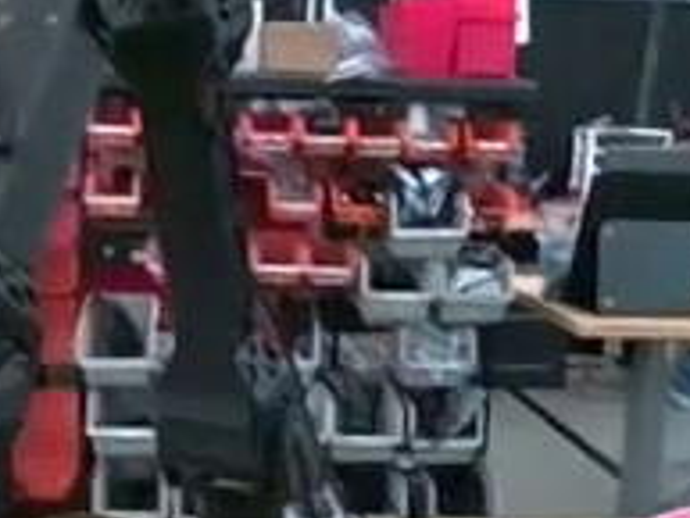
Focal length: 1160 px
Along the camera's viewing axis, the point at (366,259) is 2.31 m out.
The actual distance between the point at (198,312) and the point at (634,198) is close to 1.79 m.
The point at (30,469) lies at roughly 2.56 m from the camera.
